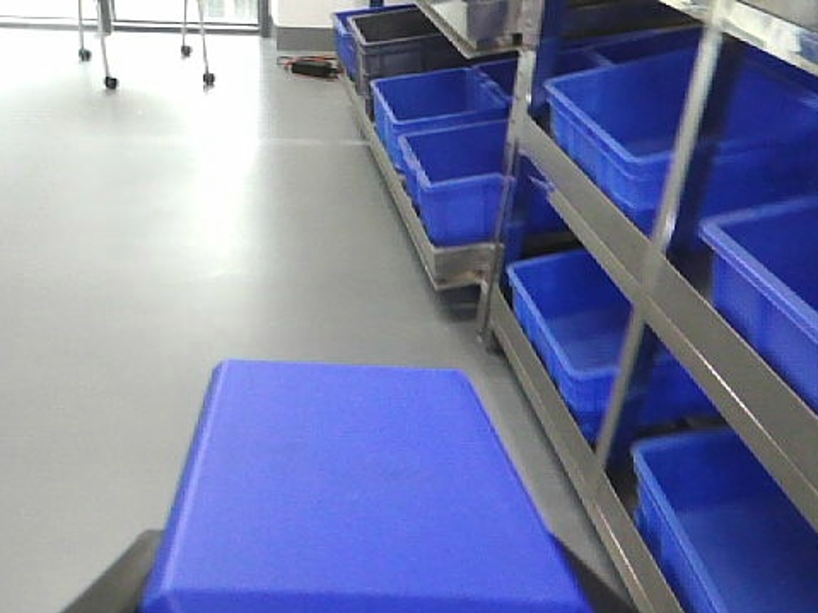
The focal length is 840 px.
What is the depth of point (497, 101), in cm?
237.8
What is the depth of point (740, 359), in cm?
102.6
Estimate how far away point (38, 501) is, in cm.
157.5
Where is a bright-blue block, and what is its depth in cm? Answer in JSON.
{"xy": [364, 605], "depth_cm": 8.6}
